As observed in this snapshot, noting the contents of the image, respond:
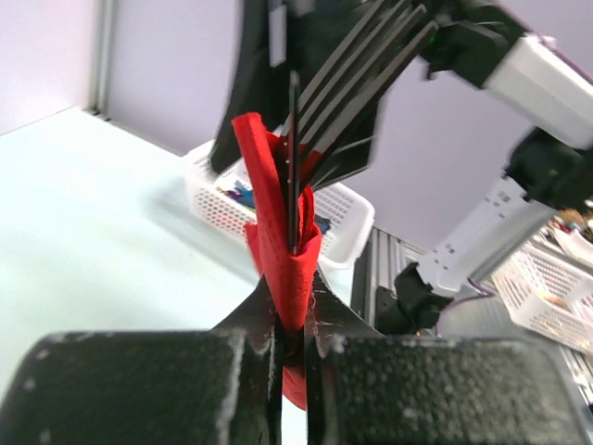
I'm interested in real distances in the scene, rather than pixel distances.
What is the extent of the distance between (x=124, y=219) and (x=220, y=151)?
443 mm

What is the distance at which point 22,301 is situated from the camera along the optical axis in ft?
1.472

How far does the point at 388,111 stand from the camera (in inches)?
29.72

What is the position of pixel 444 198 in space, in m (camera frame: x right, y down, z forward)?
(0.336, -0.062, 0.840)

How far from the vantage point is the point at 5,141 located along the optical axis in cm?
64.1

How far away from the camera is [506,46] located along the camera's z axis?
11.63 inches

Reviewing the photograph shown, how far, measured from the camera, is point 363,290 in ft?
2.400

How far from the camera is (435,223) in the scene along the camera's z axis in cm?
88.1

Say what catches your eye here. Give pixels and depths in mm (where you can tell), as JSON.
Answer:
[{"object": "napkin", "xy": [278, 232], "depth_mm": 87}, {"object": "utensils", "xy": [352, 83]}, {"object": "basket", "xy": [343, 218], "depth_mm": 803}]

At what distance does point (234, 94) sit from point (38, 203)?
0.493 metres

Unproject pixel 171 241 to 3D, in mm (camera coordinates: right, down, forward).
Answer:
(-220, 28, 621)

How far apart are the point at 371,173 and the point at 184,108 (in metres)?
0.460

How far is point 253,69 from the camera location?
242 millimetres

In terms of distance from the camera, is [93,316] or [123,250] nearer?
[93,316]

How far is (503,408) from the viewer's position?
0.030 metres

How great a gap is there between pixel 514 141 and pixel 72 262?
82.9 cm

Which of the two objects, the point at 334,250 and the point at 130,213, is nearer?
the point at 130,213

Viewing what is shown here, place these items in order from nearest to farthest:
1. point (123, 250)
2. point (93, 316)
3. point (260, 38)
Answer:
1. point (260, 38)
2. point (93, 316)
3. point (123, 250)
